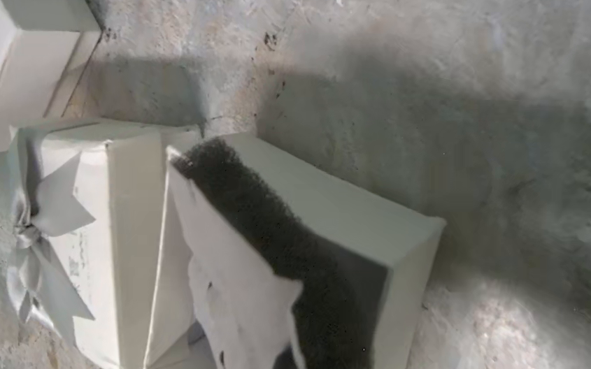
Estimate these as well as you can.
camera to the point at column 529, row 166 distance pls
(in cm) Somewhere near 10.8 cm.
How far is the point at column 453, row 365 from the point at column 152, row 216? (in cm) Roughly 9.8 cm.
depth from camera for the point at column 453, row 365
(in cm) 13.0 cm, roughly.
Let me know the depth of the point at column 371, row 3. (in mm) Somewhere near 123 mm.
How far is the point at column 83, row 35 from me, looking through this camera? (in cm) Its depth is about 19.4 cm.
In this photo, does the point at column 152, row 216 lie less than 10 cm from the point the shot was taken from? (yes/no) No.
